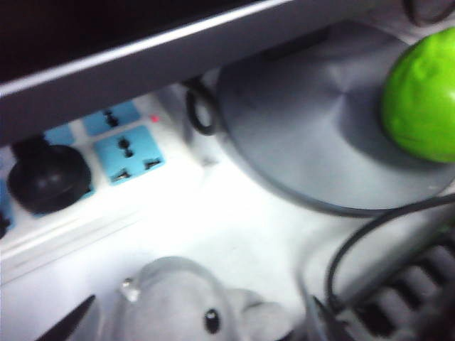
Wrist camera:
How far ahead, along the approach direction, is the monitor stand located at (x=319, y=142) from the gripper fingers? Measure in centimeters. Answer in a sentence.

In the gripper's forward direction, the gap from the tips to the monitor stand located at (x=319, y=142) measures 14.8 cm.

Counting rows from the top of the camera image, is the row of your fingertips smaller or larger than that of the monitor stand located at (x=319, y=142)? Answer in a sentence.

The row number is larger for the fingertips.

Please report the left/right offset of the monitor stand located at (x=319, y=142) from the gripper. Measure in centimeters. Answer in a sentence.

The side offset from the fingertips to the monitor stand located at (x=319, y=142) works out to 6.9 cm to the right.

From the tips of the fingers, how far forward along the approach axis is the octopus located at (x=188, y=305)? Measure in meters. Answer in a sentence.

For the fingertips to be even with the octopus located at (x=188, y=305), the arm must advance 0.017 m.

